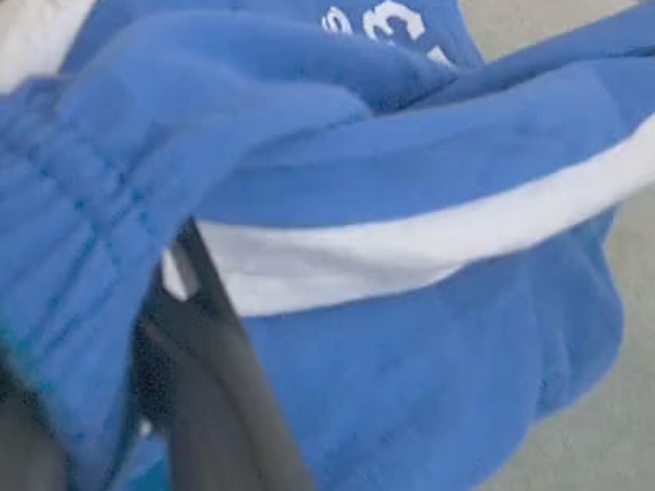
the spot at (347, 12) observed depth (cm): 26.6
the spot at (630, 60) distance to camera (cm): 24.6
the spot at (44, 395) z-depth (cm): 7.6
measured distance the spot at (644, 352) to the spot at (602, 403) (cm): 5.4
